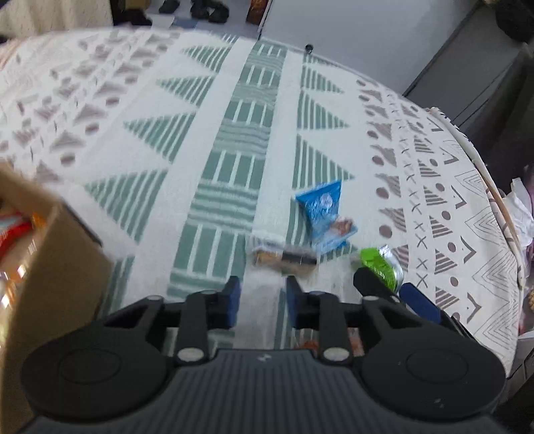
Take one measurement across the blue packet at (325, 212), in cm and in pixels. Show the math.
Real size: about 5.6 cm
Endpoints: (316, 186), (338, 248)
Apparent size = sqrt((338 - 316)^2 + (248 - 186)^2) = 66 px
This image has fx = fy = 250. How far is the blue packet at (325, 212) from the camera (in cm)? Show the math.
Distance = focal length * real size / apparent size = 250 * 5.6 / 66 = 21.2 cm
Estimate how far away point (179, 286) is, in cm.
16.6
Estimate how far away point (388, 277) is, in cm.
18.5
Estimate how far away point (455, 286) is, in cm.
23.0
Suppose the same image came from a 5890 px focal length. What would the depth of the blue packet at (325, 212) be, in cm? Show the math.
Distance = focal length * real size / apparent size = 5890 * 5.6 / 66 = 499.8 cm
